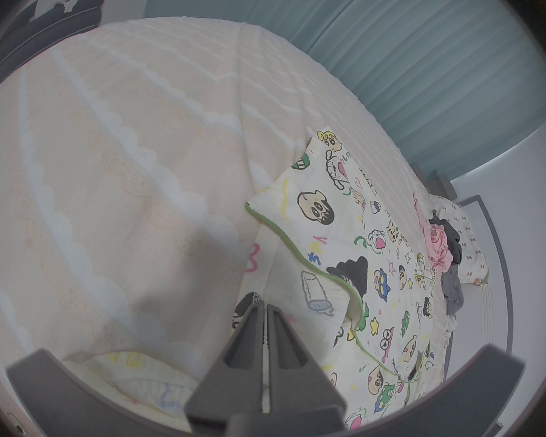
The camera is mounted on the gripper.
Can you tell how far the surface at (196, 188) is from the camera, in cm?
10.4
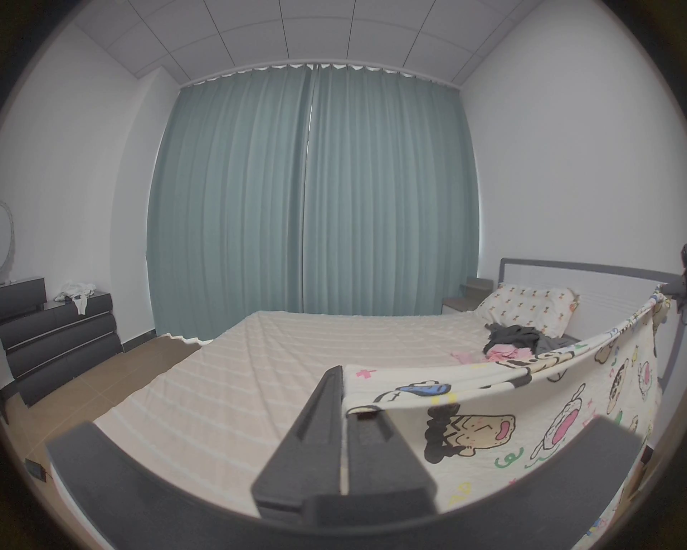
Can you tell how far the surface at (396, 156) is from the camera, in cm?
142.9
